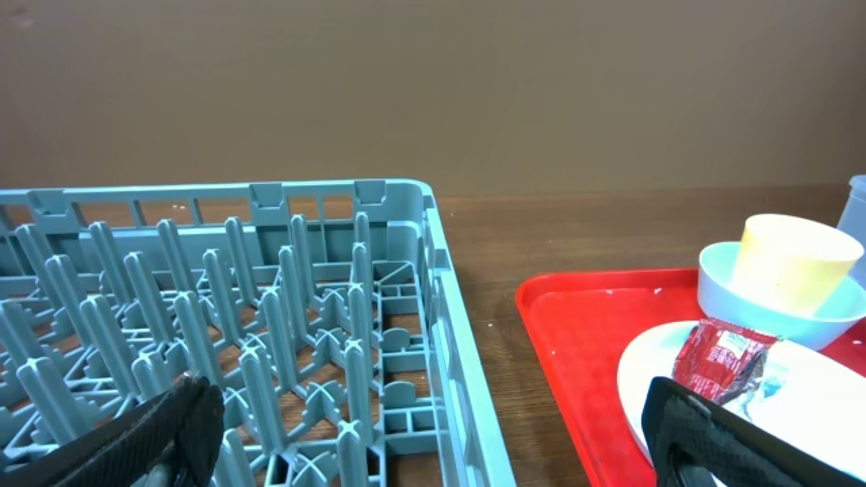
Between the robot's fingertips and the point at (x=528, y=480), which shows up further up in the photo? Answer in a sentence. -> In the photo, the robot's fingertips appear further up.
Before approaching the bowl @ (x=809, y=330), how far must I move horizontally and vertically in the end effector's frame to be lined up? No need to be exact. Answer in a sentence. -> The in-plane displacement from the gripper axis to the bowl @ (x=809, y=330) amounts to 28 cm right and 13 cm down.
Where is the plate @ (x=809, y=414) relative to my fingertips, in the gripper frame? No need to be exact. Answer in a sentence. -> The fingertips will meet the plate @ (x=809, y=414) after a gripper-frame move of 26 cm right, 16 cm down and 15 cm forward.
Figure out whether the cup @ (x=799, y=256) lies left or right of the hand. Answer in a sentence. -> The lateral correction needed for the cup @ (x=799, y=256) is to the right.
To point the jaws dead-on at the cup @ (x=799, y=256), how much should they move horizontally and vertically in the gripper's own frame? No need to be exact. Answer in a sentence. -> The in-plane displacement from the gripper axis to the cup @ (x=799, y=256) amounts to 27 cm right and 8 cm down.
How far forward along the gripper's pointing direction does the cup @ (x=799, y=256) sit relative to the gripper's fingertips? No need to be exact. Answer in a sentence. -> The gripper's remaining advance to be level with the cup @ (x=799, y=256) is 22 cm.
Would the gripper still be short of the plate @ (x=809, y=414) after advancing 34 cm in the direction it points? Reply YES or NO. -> NO.
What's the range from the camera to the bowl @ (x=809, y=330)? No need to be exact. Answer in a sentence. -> The distance from the camera to the bowl @ (x=809, y=330) comes out to 33 cm.
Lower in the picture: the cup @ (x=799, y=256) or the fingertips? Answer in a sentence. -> The fingertips are lower in the picture.
